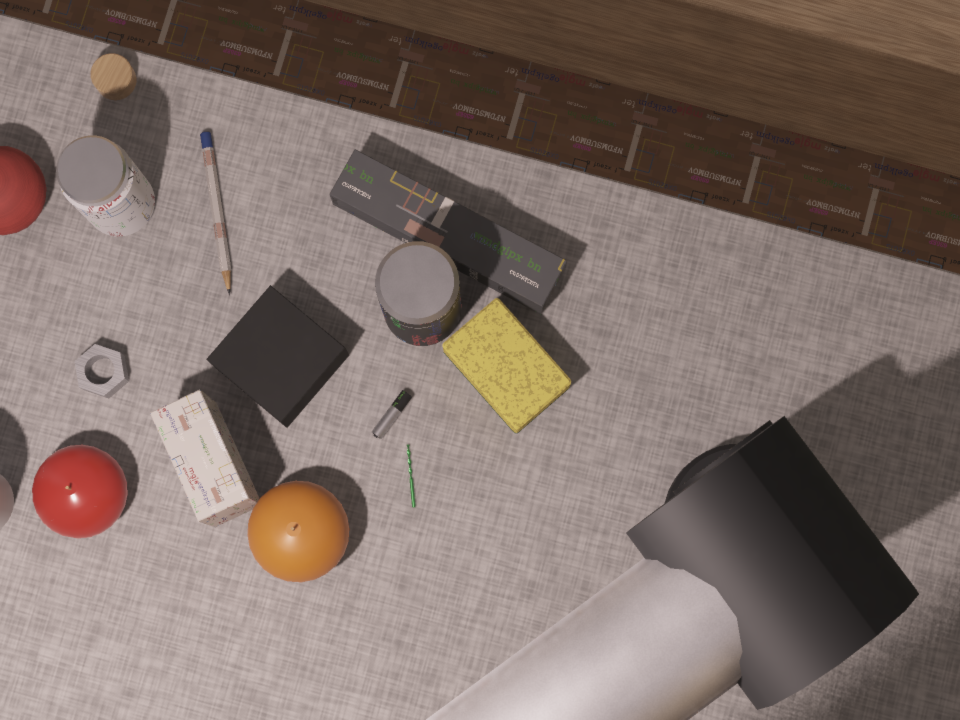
The camera's distance to the cylinder seen at (113,76) comes out to 1.53 meters.
The 3D distance between the nut seen at (90,360) and the cylinder seen at (113,76) comes to 0.24 meters.
From where the picture was taken, the nut seen at (90,360) is about 1.50 meters away.
Measured from the camera, the box seen at (278,356) is 1.47 meters away.
The scene depth at the battery seen at (391,414) is 1.50 meters.
Measured from the camera, the closer of the point at (820,453) and the point at (753,526) is the point at (753,526).
